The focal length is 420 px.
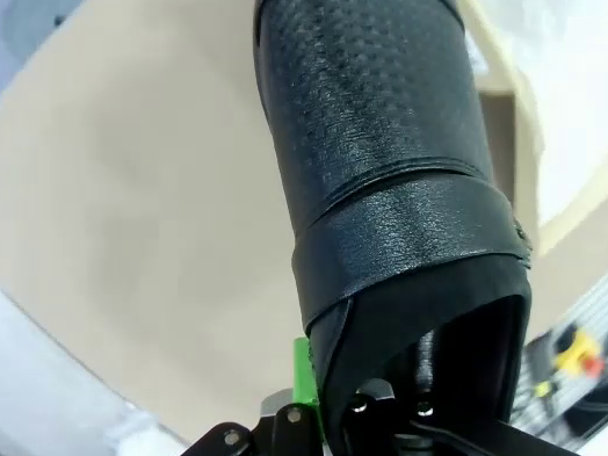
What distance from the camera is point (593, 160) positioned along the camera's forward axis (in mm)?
383

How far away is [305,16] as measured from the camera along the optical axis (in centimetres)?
10.9

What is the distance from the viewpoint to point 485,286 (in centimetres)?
8.9

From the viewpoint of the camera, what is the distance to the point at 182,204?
1.167 feet

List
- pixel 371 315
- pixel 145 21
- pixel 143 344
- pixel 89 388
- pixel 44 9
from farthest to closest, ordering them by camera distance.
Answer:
pixel 89 388
pixel 44 9
pixel 143 344
pixel 145 21
pixel 371 315

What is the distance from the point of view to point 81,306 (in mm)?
380

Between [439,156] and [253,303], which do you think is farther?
[253,303]

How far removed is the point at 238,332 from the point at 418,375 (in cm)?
32.0

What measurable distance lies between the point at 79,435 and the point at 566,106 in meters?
2.228

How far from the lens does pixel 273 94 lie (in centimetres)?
11.9

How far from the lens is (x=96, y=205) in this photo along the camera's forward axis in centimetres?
34.3

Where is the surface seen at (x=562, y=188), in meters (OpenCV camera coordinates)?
(0.269, -0.041, 0.382)

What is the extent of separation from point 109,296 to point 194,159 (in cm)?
16.3

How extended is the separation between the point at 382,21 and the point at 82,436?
2.220 meters

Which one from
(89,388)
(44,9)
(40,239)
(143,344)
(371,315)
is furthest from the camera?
(89,388)

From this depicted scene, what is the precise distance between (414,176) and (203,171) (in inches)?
10.86

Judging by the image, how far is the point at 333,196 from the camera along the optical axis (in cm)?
10.3

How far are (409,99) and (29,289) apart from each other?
1.356 feet

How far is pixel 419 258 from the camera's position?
0.090 m

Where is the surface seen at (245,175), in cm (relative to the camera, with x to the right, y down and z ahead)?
(-5.0, -4.4, 35.4)

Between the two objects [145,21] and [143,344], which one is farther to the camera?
[143,344]

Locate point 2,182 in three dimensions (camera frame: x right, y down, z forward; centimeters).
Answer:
(-27.7, -4.2, 31.9)
